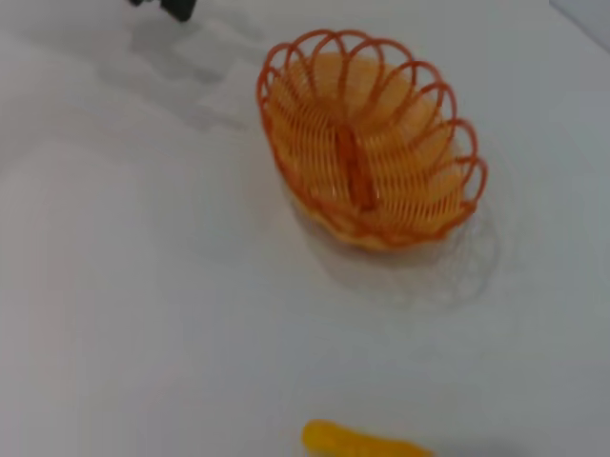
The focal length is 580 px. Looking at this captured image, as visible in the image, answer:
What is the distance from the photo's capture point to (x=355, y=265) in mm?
315

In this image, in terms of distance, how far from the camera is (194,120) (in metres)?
0.378

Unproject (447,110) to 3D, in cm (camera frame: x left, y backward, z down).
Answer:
(-9.7, -41.1, -8.4)

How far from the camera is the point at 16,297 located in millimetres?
282

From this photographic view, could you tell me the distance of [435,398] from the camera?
0.892 ft

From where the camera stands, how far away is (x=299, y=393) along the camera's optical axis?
26.6 centimetres

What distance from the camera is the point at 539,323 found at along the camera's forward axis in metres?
0.305

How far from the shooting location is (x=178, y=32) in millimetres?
441

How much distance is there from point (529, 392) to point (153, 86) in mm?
300

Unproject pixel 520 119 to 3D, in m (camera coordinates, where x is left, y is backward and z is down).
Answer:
(-0.149, -0.413, -0.078)

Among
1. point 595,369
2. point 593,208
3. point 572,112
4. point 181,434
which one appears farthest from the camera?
point 572,112

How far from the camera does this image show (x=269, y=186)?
0.347 meters

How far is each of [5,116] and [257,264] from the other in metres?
0.192

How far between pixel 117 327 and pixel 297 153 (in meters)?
0.147

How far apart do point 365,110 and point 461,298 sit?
0.481 ft

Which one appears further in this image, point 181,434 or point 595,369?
point 595,369

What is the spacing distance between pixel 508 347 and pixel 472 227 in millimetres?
79

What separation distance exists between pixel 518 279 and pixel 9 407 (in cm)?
25.8

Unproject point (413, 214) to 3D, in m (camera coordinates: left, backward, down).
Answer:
(-0.058, -0.331, -0.009)

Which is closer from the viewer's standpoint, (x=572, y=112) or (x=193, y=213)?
(x=193, y=213)

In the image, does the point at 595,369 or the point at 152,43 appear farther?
the point at 152,43

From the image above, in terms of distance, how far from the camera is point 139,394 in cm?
25.8

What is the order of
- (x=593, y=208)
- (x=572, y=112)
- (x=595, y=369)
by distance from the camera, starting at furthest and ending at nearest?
(x=572, y=112) > (x=593, y=208) > (x=595, y=369)
